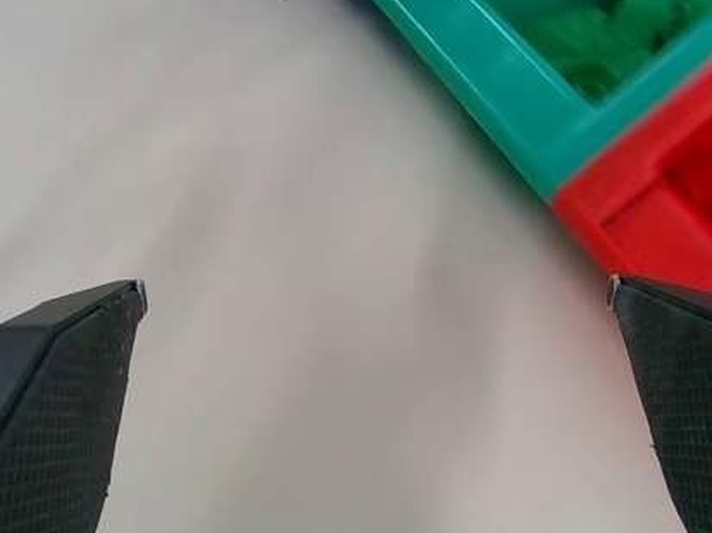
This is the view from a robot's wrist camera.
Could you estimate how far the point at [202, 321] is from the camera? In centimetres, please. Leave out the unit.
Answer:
18
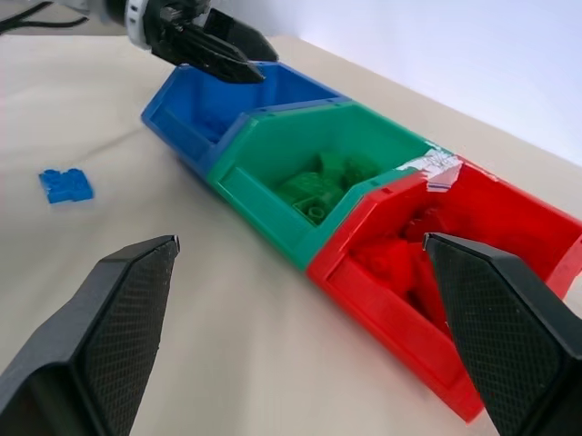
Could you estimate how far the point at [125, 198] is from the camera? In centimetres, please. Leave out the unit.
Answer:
30
